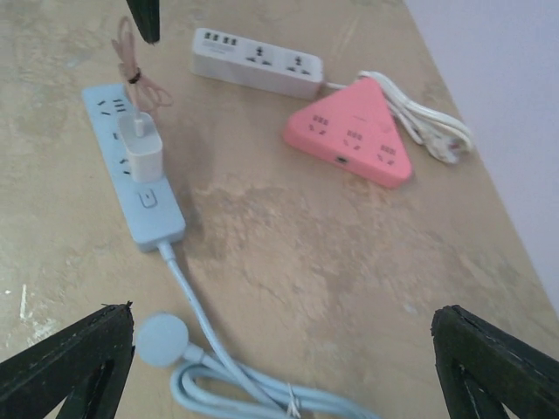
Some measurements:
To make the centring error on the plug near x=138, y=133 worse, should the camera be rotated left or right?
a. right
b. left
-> a.
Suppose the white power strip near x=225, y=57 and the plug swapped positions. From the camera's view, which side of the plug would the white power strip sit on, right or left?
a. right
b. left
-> b.
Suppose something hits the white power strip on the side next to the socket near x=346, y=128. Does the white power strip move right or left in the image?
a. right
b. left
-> b.
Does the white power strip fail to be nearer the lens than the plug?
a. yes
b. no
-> a.
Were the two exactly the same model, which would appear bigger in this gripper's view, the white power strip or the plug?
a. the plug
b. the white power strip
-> a.
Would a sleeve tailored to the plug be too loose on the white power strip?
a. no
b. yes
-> a.
